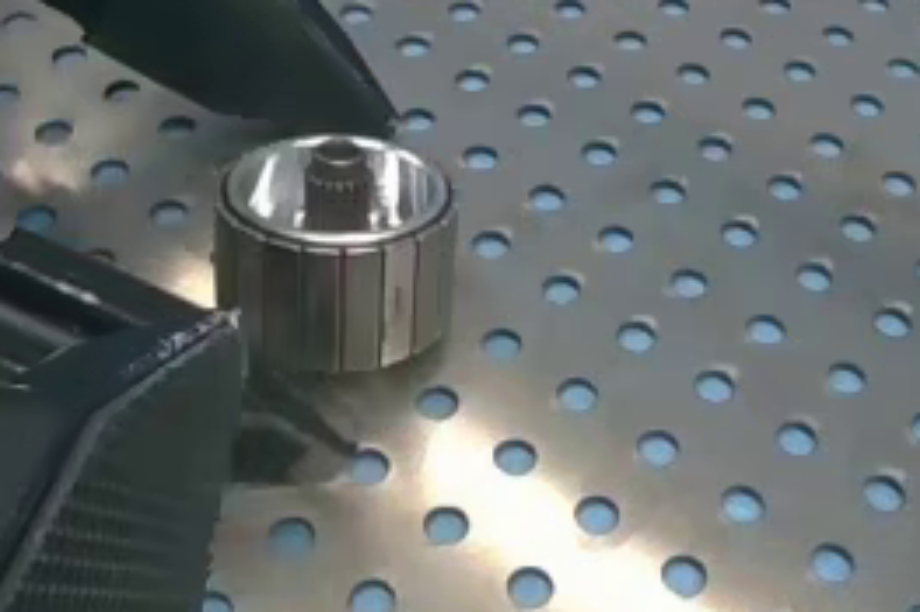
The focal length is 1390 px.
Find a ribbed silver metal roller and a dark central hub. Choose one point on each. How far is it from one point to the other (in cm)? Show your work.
Ribbed silver metal roller: pixel (334, 257), depth ≈ 21.7 cm
Dark central hub: pixel (341, 183), depth ≈ 22.7 cm
Offset across the image ≈ 1.2 cm
Depth offset = 22.7 - 21.7 = 1.0 cm
Straight-line distance = sqrt(offset across the image^2 + depth offset^2) = sqrt(1.2^2 + 1.0^2) = 1.6 cm
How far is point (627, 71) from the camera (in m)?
0.305
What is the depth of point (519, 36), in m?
0.312
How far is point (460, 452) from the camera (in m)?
0.231
